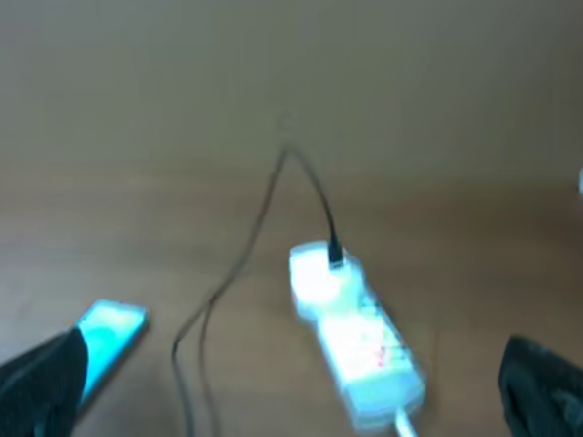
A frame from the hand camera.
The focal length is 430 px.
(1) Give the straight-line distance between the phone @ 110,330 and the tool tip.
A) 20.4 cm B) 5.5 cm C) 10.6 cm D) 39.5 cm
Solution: D
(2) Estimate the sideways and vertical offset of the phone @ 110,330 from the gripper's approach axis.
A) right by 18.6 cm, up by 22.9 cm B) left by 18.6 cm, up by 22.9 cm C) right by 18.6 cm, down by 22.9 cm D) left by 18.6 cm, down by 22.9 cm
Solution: D
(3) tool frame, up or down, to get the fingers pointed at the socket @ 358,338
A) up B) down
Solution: B
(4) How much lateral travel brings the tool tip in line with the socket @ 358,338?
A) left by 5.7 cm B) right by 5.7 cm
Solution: B
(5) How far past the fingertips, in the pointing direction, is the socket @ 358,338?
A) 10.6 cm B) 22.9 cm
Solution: B
